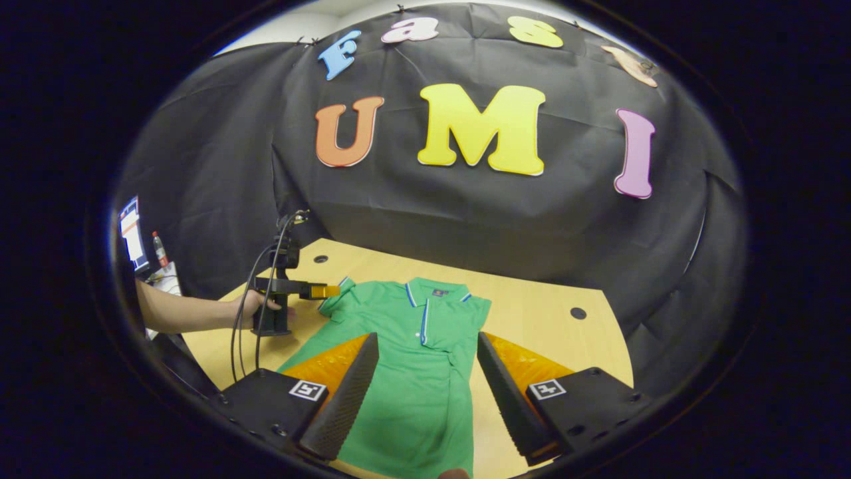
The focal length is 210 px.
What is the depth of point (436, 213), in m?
0.630
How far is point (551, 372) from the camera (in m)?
0.078
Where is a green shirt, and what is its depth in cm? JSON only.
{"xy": [423, 360], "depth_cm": 34.5}
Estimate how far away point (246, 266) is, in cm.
70.8
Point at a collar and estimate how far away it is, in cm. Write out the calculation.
Location: (456, 293)
Edge pixels: (407, 293), (466, 286)
Size in pixels = sqrt((466 - 407)^2 + (293 - 286)^2) = 59 px
True size ≈ 16.6 cm
Depth = focal length * true size / size in pixels = 210 * 16.6 / 59 = 59.1 cm
